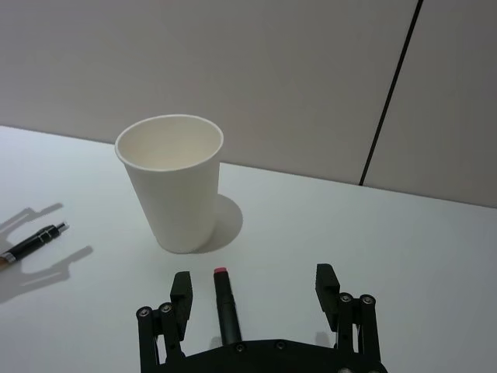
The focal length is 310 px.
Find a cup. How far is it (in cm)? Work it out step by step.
Position in the image: (168, 153)
Edges: (157, 116), (211, 234)
Size in pixels = sqrt((211 - 157)^2 + (234 - 116)^2) = 130 px
Real size ≈ 12.1 cm
Depth = focal length * real size / size in pixels = 310 * 12.1 / 130 = 28.9 cm
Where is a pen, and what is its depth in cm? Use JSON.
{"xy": [50, 232], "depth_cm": 30.5}
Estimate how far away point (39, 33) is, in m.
0.370
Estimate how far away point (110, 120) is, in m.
0.425
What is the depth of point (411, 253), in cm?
30.1
